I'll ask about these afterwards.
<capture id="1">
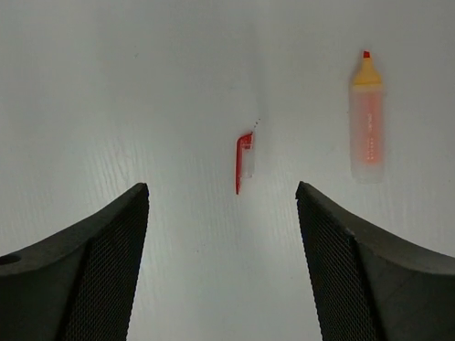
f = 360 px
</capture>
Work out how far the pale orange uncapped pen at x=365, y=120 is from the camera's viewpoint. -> 28.6 centimeters.
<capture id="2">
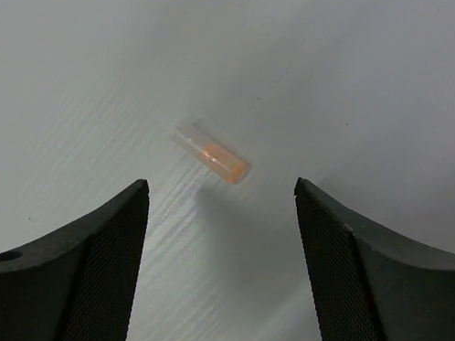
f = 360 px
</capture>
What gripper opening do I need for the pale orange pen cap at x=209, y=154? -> 1.4 centimeters.
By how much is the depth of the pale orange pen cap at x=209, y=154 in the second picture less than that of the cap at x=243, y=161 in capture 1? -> 10.8 centimeters.
